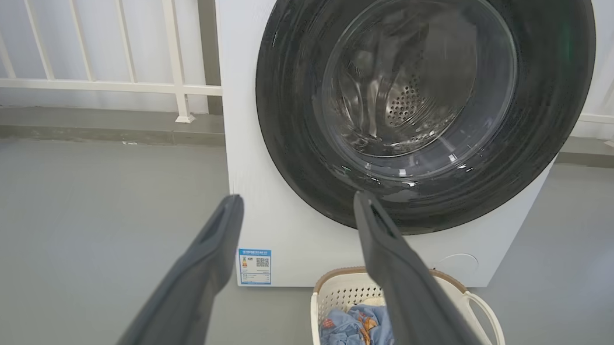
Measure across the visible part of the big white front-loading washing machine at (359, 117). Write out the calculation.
Physical size ≈ 49.8 cm
Edges: (224, 117), (577, 117)
Size in the image = 577 - 224 = 353 px
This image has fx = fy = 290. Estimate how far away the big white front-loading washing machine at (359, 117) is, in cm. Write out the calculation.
Distance from the camera = focal length * physical size / size in the image = 290 * 49.8 / 353 = 40.9 cm
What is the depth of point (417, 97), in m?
0.472
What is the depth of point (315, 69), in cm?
40.1
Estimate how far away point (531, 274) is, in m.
0.694
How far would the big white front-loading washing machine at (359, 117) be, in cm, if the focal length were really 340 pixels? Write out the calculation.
Distance from the camera = focal length * physical size / size in the image = 340 * 49.8 / 353 = 48.0 cm
